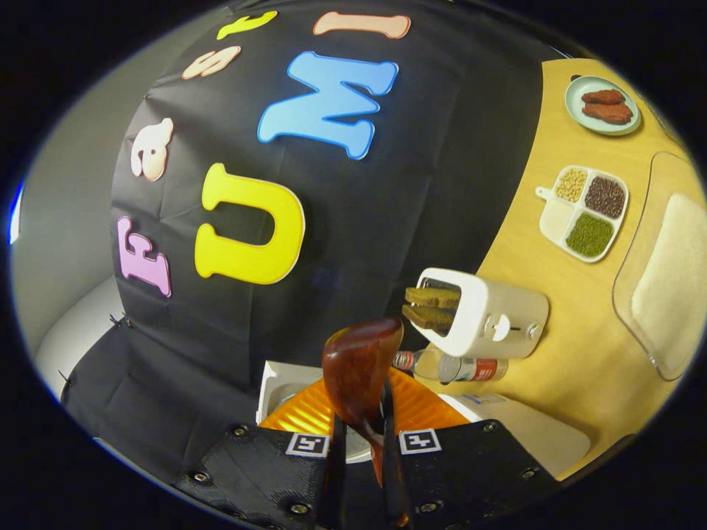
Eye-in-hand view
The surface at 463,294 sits 291 millimeters from the camera.
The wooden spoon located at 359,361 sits 75 millimeters from the camera.
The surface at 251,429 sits 62 millimeters from the camera.
